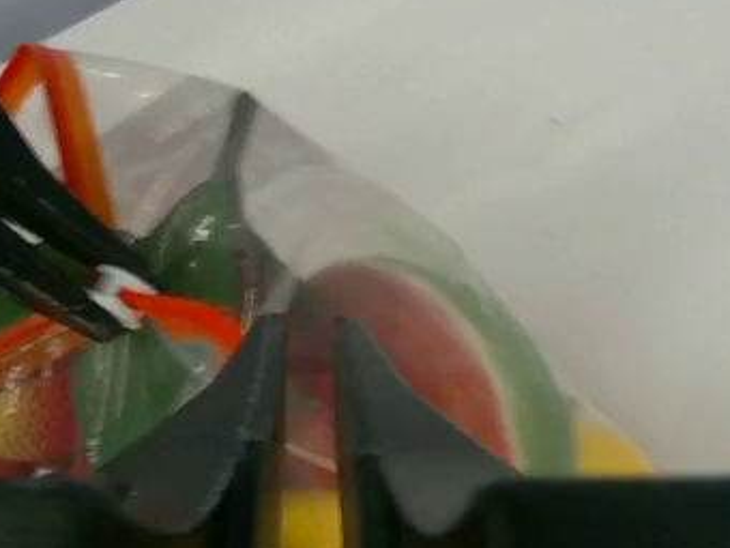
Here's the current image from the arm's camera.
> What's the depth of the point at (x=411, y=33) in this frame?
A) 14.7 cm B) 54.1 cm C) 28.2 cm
B
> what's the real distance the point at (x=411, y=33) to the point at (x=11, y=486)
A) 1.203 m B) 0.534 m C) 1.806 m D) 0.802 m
B
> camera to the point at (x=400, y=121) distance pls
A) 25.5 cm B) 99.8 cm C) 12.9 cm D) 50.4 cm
D
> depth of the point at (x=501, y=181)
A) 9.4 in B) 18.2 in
B
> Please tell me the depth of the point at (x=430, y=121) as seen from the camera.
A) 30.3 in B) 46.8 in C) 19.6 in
C
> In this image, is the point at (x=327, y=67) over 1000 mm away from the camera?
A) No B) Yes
A
